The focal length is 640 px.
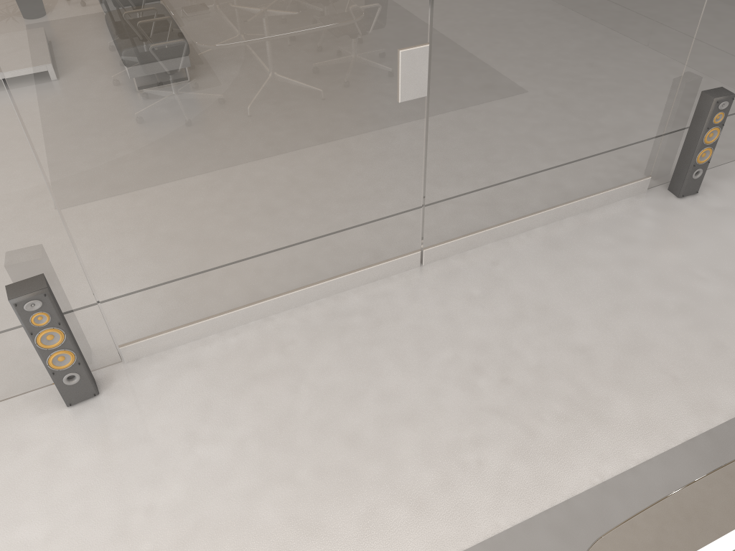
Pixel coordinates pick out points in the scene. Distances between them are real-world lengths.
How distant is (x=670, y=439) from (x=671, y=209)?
1.82m

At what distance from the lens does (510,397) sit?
9.91ft

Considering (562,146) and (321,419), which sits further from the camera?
(562,146)

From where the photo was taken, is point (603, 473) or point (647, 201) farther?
point (647, 201)

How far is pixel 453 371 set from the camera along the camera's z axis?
3149 millimetres

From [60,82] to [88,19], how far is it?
0.25 m

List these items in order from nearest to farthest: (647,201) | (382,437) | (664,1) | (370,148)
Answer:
(382,437) → (370,148) → (664,1) → (647,201)

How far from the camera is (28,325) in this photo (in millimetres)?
2667

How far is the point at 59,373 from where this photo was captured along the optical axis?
2.89 meters

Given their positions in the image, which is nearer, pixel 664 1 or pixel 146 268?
pixel 146 268

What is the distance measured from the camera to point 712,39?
366 cm

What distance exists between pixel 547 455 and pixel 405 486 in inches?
25.2

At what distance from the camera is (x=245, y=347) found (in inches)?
130

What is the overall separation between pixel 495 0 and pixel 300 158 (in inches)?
44.8

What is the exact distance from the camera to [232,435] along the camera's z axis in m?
2.90

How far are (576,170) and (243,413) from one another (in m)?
2.40

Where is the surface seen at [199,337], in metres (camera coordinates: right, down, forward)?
(-0.88, 0.33, 3.34)

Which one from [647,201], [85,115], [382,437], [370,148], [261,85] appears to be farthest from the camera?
[647,201]

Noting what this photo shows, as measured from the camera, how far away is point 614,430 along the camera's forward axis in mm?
2870

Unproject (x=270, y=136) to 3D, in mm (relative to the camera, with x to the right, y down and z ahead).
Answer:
(-427, -615, 2816)

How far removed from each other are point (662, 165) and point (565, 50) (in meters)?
1.40

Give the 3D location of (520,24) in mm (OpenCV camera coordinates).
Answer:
(727, -1190, 3020)

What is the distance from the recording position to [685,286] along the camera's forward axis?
3563 millimetres
